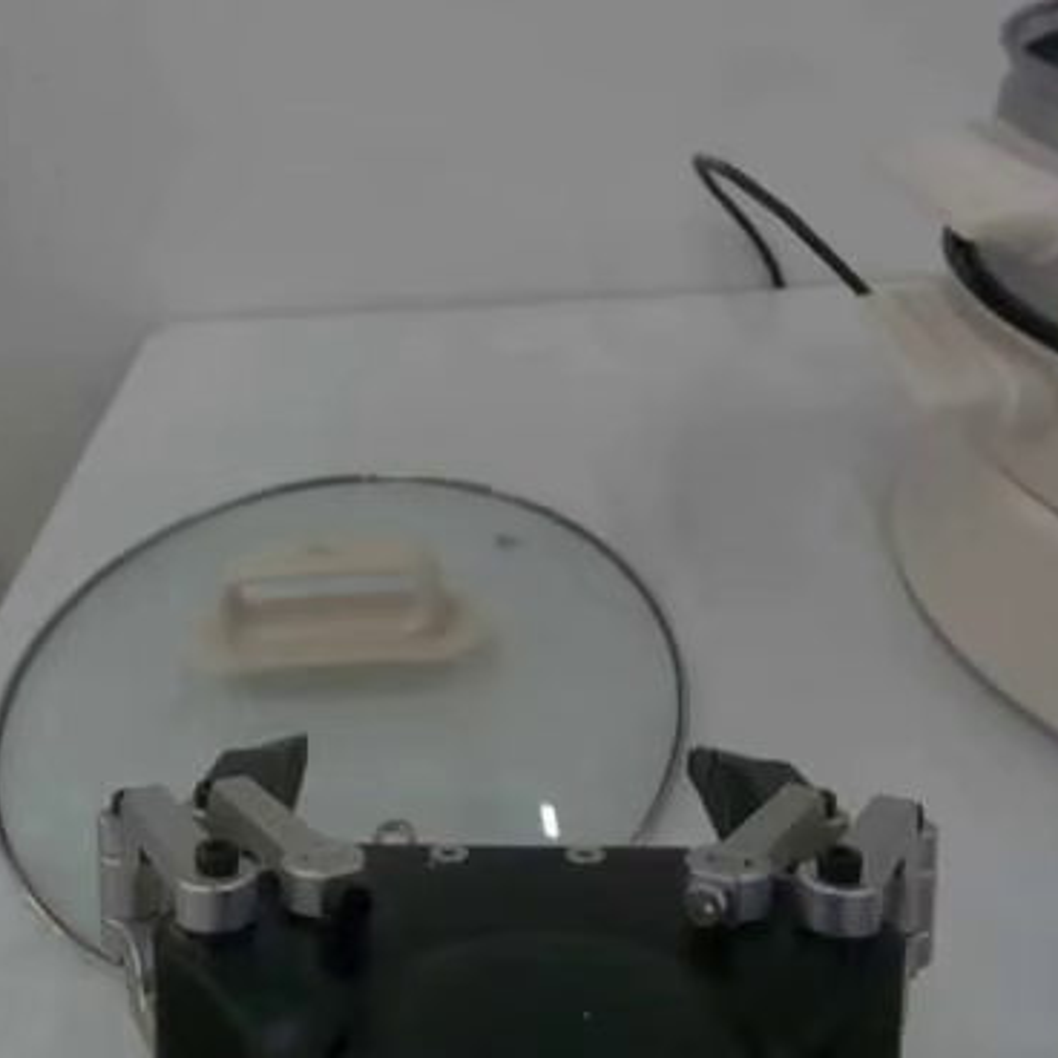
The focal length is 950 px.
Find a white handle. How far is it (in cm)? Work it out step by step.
Pixel: (337, 616)
Edges: (216, 611), (457, 596)
Apparent span = √((457 − 216)² + (611 − 596)²) = 241 px
Physical span ≈ 9.6 cm
Depth = focal length × physical span ÷ apparent span = 950 × 9.6 ÷ 241 = 37.8 cm
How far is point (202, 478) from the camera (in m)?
0.528
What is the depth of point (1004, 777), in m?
0.352
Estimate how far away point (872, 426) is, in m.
0.541
